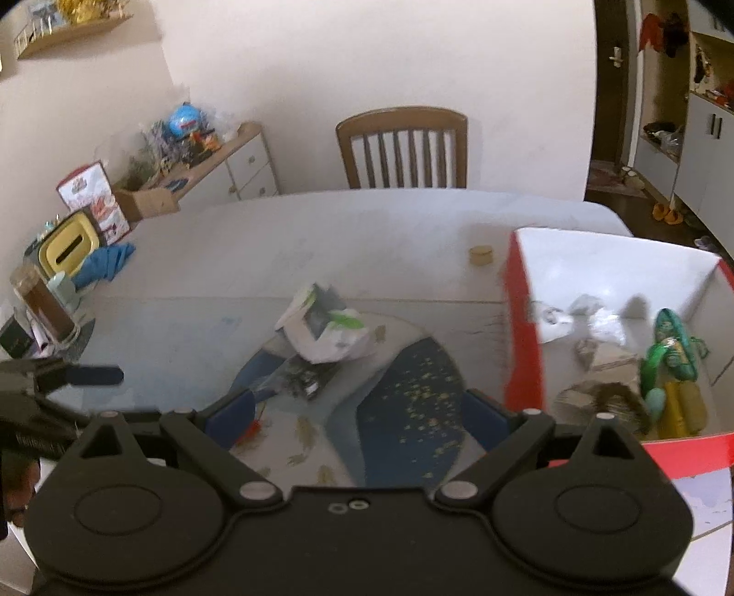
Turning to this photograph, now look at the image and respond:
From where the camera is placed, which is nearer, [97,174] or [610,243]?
[610,243]

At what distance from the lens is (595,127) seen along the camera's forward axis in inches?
79.19

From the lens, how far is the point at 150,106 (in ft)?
3.048

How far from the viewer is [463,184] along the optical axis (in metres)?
1.130

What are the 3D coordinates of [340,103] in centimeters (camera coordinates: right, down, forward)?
(-7.4, -76.3, 107.2)

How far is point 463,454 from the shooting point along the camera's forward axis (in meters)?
0.264

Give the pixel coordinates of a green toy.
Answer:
[672, 344]

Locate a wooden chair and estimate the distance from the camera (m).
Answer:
(404, 146), 1.139 m

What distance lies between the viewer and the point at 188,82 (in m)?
1.026

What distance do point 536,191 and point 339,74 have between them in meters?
0.876

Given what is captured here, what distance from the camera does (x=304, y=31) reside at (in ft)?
2.852

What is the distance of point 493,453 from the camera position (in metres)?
0.069

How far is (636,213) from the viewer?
1728mm

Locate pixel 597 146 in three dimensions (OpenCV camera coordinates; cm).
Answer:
(200.7, -142.4, 212.4)

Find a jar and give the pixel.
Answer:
[44, 304]

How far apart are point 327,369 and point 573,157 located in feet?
4.243

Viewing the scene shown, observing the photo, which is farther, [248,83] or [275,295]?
[248,83]

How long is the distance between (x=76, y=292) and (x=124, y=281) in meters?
0.188

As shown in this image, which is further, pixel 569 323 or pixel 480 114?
pixel 480 114

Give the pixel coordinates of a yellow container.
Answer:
(69, 247)

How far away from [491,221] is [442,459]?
377mm
